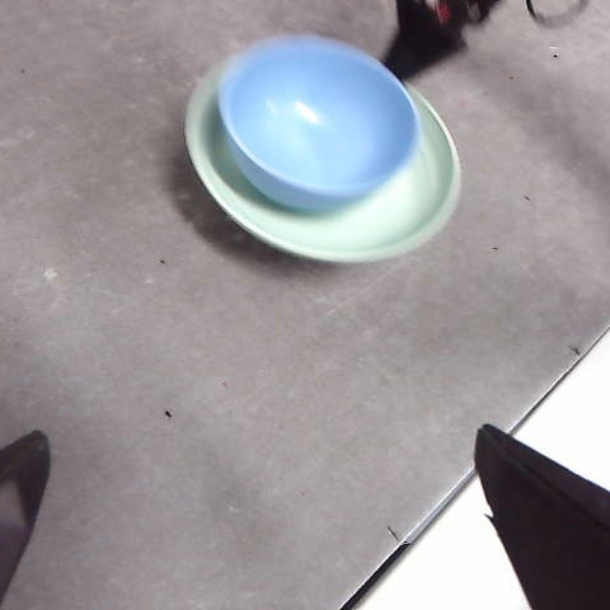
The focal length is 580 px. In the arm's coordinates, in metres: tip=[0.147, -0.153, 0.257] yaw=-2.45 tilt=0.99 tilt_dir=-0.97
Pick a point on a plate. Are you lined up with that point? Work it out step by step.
Plate: at (408, 210)
Where the gripper would land if it went straight down: below the image
Offset right in the image ~ 0.139 m
Offset up in the image ~ 0.279 m
Image right, in the arm's axes = (cos(yaw), sin(yaw)) = (cos(-2.45), sin(-2.45)) = (-0.770, -0.638)
Image up, in the arm's axes = (-sin(yaw), cos(yaw)) = (0.638, -0.770)
Move = offset right * image right + offset up * image up = 0.139 * (-0.770, -0.638) + 0.279 * (0.638, -0.770) = (0.071, -0.304) m
Goal = tip + move = (0.147, -0.153) + (0.071, -0.304) = (0.218, -0.457) m
Distance to move = sqrt(0.071**2 + (-0.304)**2) = 0.312 m
Lined up (within 0.02 m)? 0.312 >= 0.02, so no
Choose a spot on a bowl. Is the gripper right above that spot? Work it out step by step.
Bowl: at (318, 117)
Where the gripper would land if it went straight down: below the image
Offset right in the image ~ 0.066 m
Offset up in the image ~ 0.352 m
Image right, in the arm's axes = (cos(yaw), sin(yaw)) = (cos(-2.45), sin(-2.45)) = (-0.770, -0.638)
Image up, in the arm's axes = (-sin(yaw), cos(yaw)) = (0.638, -0.770)
Move = offset right * image right + offset up * image up = 0.066 * (-0.770, -0.638) + 0.352 * (0.638, -0.770) = (0.174, -0.313) m
Goal = tip + move = (0.147, -0.153) + (0.174, -0.313) = (0.321, -0.466) m
Distance to move = sqrt(0.174**2 + (-0.313)**2) = 0.358 m
Lined up (within 0.02 m)? 0.358 >= 0.02, so no
